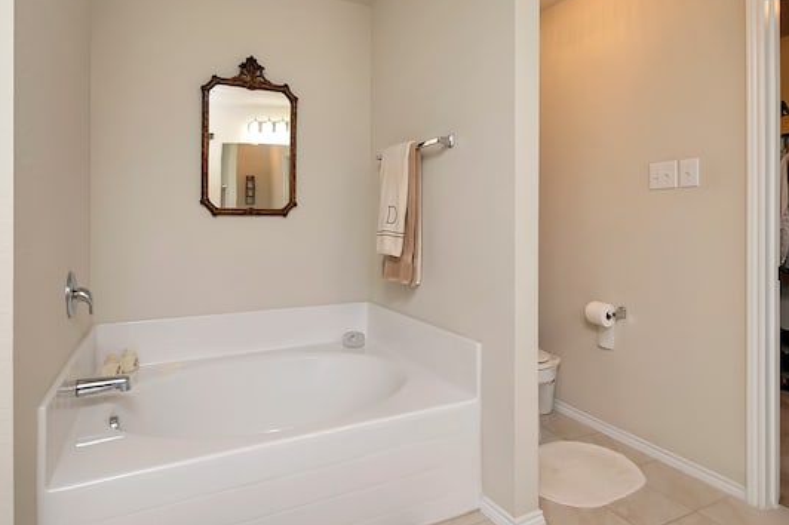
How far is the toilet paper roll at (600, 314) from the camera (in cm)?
213.3
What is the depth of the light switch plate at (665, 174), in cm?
198.1
